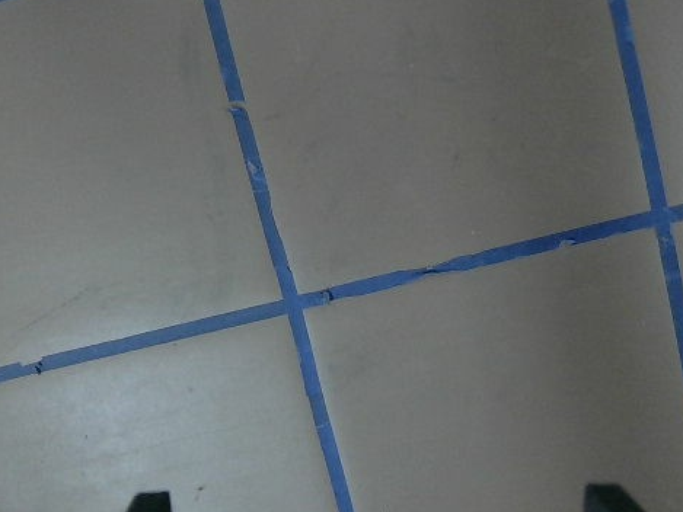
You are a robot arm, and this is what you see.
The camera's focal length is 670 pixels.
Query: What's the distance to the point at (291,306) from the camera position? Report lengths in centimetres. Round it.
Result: 44cm.
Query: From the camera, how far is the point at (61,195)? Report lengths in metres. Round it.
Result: Maybe 0.44m.
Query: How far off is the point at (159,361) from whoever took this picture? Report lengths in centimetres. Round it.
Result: 45cm, roughly.
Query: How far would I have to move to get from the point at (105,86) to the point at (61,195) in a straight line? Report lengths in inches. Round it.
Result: Straight line: 3in.
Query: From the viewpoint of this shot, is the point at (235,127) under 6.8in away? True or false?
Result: False
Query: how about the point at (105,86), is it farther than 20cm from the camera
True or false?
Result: True
